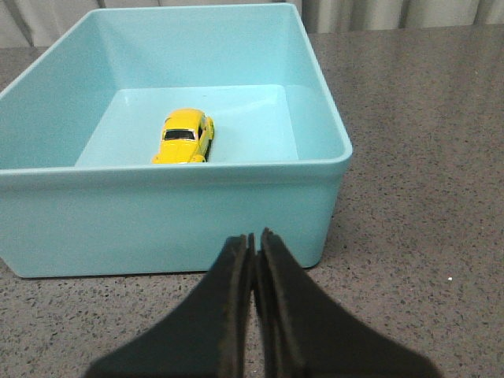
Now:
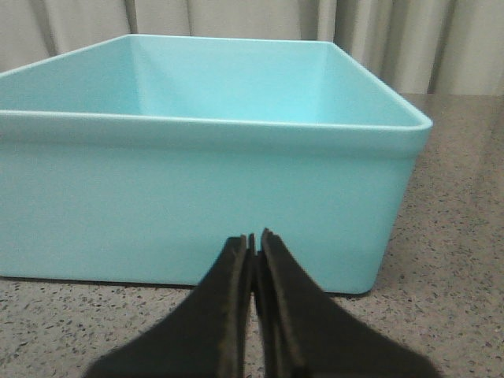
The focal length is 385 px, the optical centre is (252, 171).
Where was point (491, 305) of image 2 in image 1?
[411, 267]
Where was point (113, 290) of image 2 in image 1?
[116, 281]
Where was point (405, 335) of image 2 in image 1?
[341, 299]
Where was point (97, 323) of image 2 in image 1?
[107, 311]
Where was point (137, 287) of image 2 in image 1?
[134, 277]
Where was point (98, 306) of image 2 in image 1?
[106, 296]
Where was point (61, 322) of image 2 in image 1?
[80, 313]
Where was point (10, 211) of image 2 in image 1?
[23, 236]
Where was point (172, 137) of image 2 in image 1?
[145, 179]
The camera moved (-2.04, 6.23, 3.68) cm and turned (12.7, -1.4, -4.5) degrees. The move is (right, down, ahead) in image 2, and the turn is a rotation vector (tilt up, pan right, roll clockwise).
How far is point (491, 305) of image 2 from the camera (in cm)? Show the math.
In image 1: (411, 267)
Lens distortion: small
Corrected for the turn = (411, 267) rotated by (-12.7, 1.4, 4.5) degrees = (425, 381)
Shift in y = 381 - 305 = 76 px
Pixels from centre = 381 - 171 = 210 px
Depth = (focal length * move down - pixels from centre * move ahead) / shift = (385 * 6.23 - 210 * 3.68) / 76 = (2398.55 - 772.8) / 76 = 1625.75 / 76 = 21.4 cm
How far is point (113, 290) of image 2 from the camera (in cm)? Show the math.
In image 1: (116, 281)
Lens distortion: small
Corrected for the turn = (116, 281) rotated by (-12.7, 1.4, 4.5) degrees = (102, 368)
Shift in y = 368 - 290 = 78 px
Pixels from centre = 368 - 171 = 197 px
Depth = (focal length * move down - pixels from centre * move ahead) / shift = (385 * 6.23 - 197 * 3.68) / 78 = (2398.55 - 724.96) / 78 = 1673.59 / 78 = 21.5 cm
